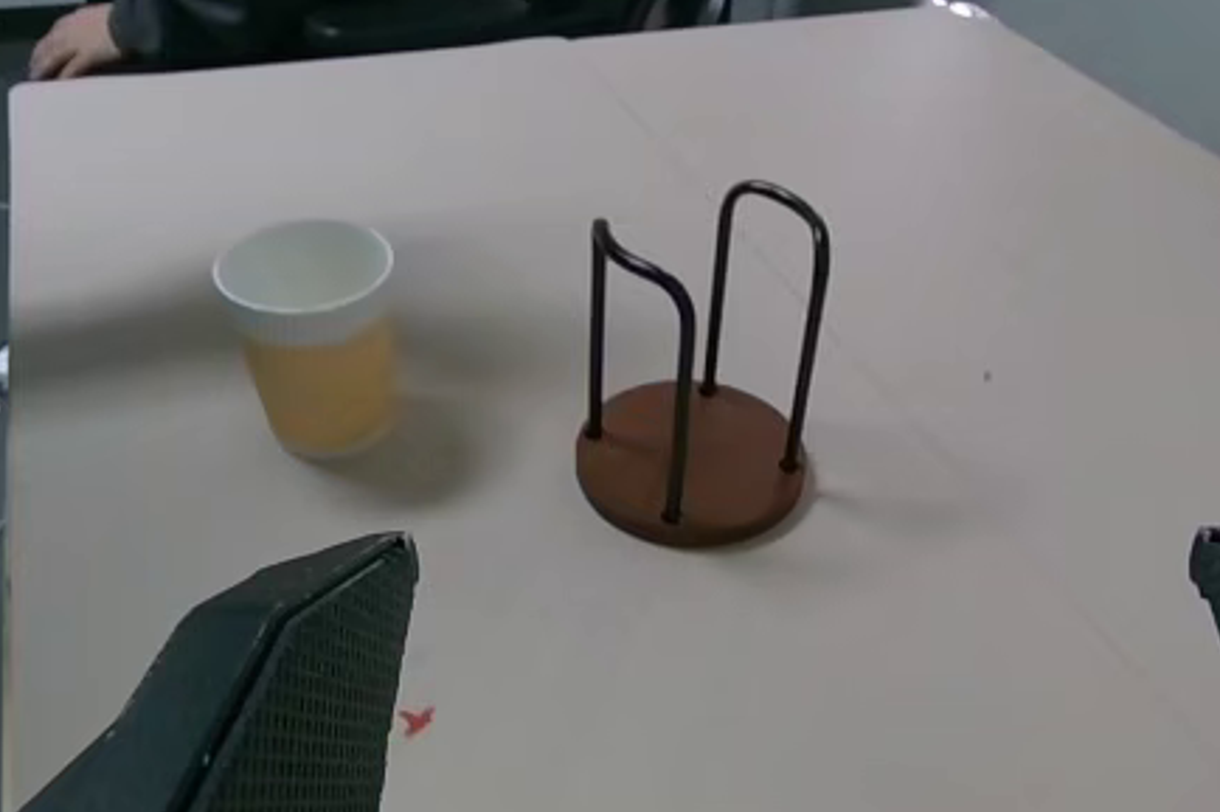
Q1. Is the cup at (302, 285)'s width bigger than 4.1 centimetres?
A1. yes

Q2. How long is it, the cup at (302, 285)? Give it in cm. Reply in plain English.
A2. Lengthwise, the cup at (302, 285) comes in at around 10.1 centimetres.

